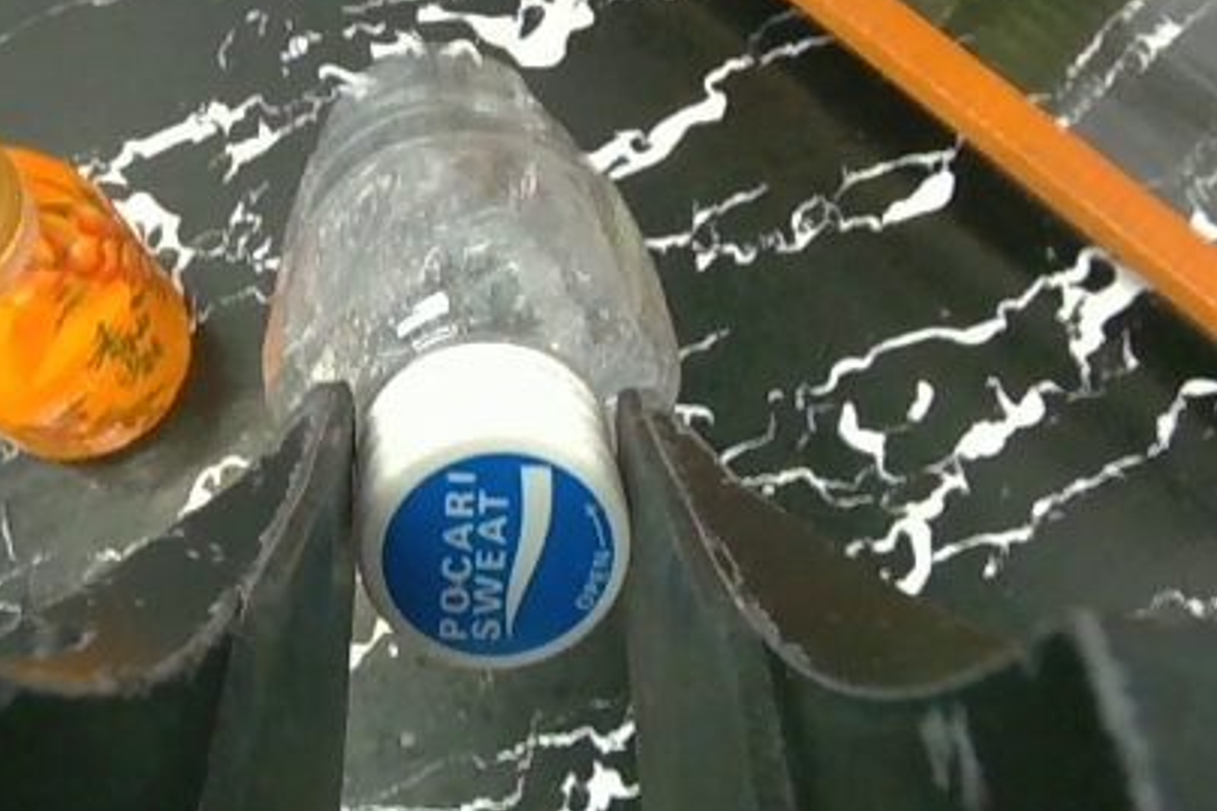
the cap located at (492, 526) grip opening	28 mm
depth order the bottle located at (19, 306) vs the cap located at (492, 526) - farther	The bottle
